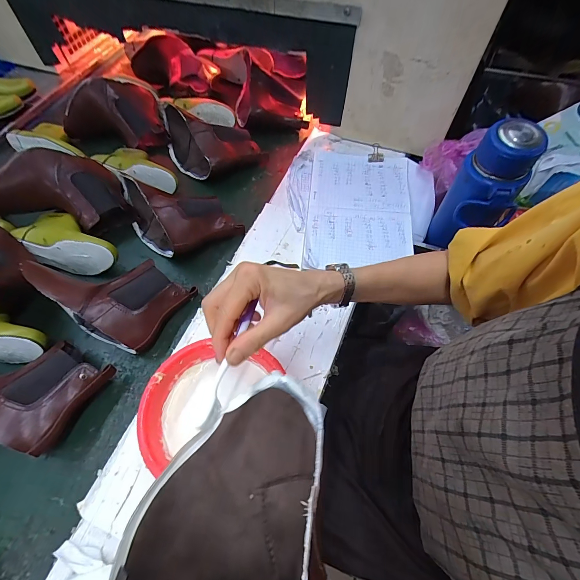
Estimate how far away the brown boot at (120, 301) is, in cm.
52.4
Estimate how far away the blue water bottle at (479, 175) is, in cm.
49.8
